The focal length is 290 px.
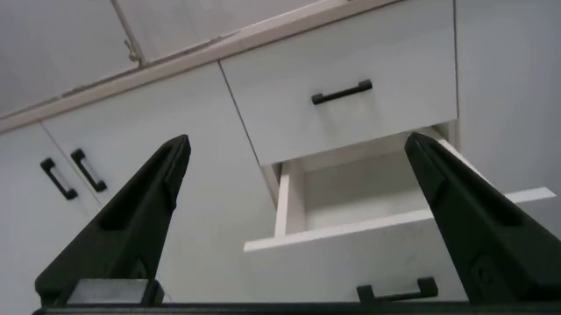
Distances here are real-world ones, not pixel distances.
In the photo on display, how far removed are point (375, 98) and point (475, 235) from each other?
444 millimetres

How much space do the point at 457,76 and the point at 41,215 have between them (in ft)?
3.117

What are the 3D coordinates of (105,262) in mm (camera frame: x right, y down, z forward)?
(-43, 25, 70)

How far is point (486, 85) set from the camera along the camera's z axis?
18.61 inches

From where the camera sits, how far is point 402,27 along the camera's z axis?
0.446 metres

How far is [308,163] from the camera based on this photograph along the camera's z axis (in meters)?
0.773

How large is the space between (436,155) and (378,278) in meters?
0.305

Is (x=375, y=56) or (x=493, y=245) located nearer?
(x=493, y=245)

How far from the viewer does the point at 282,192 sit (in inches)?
21.10

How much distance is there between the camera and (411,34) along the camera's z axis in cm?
44.9

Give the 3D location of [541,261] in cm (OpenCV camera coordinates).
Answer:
(6.6, 2.5, 7.1)

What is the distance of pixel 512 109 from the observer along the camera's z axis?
486mm

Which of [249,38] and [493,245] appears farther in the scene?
[249,38]

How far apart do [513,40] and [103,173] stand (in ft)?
2.618

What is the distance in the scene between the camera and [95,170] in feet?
2.043

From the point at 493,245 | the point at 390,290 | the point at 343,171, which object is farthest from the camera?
the point at 343,171

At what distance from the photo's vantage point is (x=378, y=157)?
0.722 m

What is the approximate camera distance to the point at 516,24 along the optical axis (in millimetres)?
431

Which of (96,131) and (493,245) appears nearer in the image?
(493,245)

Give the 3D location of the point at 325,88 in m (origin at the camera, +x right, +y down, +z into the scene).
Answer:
(0.080, -0.128, 0.497)

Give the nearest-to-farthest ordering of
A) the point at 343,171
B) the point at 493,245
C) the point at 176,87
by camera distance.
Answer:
the point at 493,245 → the point at 176,87 → the point at 343,171

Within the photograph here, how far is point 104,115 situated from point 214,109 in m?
0.225

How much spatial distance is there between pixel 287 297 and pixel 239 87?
0.351 meters
